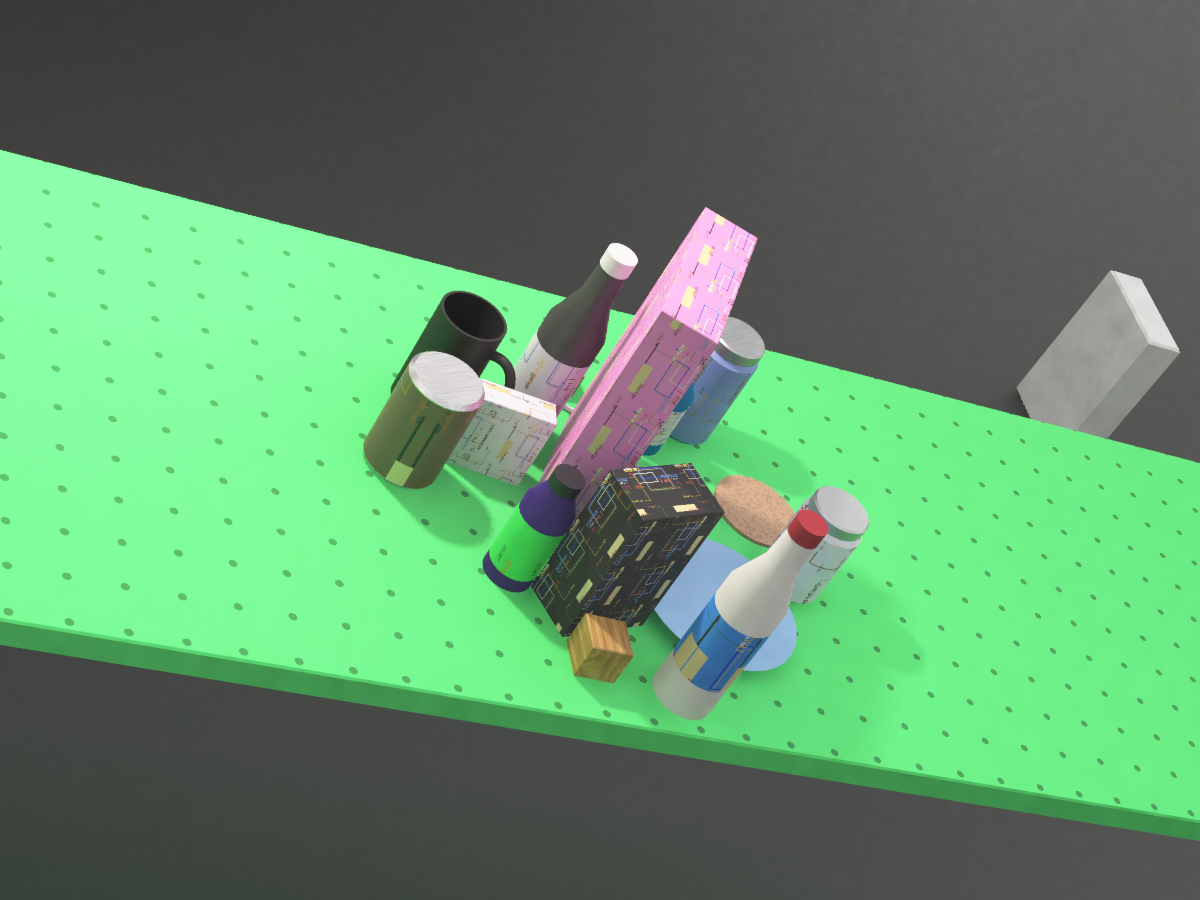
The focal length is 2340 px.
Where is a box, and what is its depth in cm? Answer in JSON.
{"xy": [656, 355], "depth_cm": 201.3}
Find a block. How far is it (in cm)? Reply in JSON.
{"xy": [599, 648], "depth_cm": 202.5}
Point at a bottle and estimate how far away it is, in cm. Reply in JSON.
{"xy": [534, 530], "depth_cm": 203.9}
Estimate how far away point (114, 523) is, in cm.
191.2
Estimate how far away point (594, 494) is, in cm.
203.0
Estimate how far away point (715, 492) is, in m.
2.333
